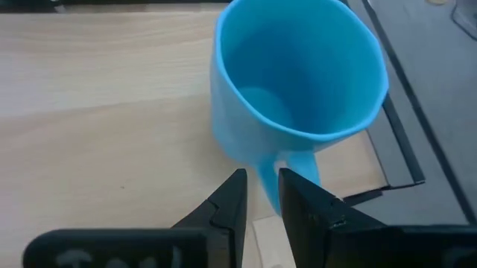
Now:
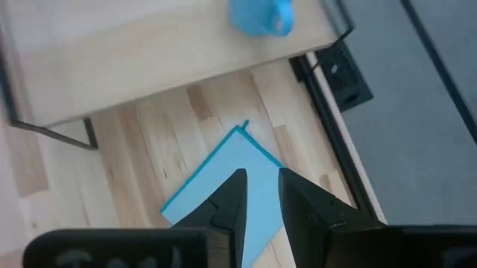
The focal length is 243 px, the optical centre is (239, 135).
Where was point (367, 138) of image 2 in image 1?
hidden
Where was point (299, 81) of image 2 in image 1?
hidden
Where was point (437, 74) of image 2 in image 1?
[436, 158]
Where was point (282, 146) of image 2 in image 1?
out of view
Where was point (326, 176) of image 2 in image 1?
out of view
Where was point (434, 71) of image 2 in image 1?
[434, 154]
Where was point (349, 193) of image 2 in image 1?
out of view
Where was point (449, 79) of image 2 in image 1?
[448, 165]
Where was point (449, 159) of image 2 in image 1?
hidden
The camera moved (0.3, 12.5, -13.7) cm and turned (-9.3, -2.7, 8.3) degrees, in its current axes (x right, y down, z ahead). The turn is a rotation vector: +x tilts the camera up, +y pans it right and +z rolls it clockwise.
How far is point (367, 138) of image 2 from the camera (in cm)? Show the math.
Same point in image 1: hidden, so can't triangulate
Depth: about 146.6 cm
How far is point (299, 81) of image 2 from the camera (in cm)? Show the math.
Same point in image 1: hidden, so can't triangulate
Depth: about 48.6 cm
